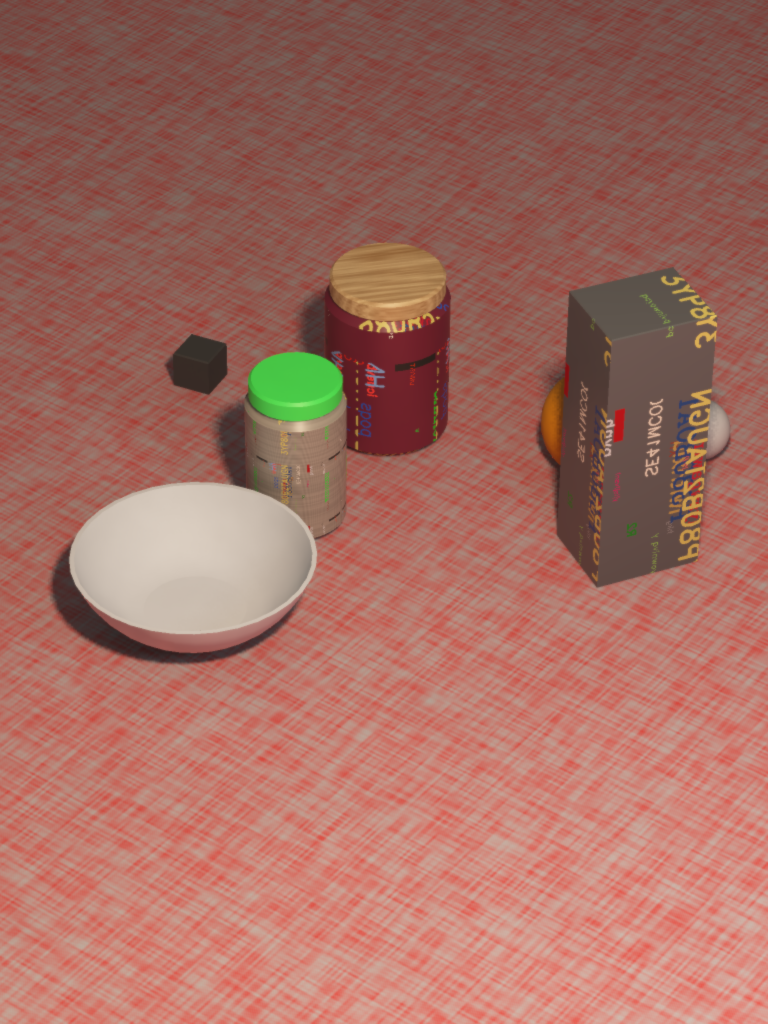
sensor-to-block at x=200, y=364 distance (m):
2.36
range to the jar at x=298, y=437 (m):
2.18
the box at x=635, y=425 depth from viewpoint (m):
2.13
